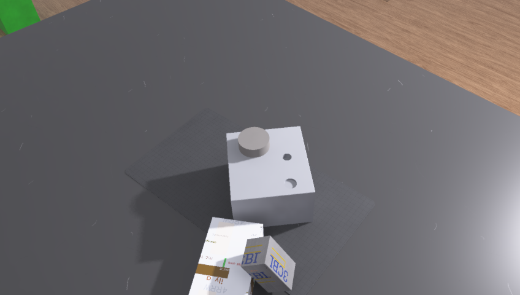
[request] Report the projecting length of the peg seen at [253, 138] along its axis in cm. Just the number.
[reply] 1.8
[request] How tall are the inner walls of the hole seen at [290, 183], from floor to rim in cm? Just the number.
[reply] 0.4
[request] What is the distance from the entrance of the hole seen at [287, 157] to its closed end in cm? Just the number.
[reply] 0.9
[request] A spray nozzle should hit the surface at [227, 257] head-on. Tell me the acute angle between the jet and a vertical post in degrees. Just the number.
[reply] 0
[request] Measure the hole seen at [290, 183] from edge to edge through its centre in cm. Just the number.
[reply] 2.0
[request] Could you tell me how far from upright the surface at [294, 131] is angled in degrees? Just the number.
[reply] 90
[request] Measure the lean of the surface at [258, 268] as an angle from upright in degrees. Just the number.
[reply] 0
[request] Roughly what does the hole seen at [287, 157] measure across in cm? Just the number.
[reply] 1.5
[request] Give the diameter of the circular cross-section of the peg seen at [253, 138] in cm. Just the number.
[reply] 5.1
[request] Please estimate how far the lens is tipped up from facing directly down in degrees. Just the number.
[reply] 43
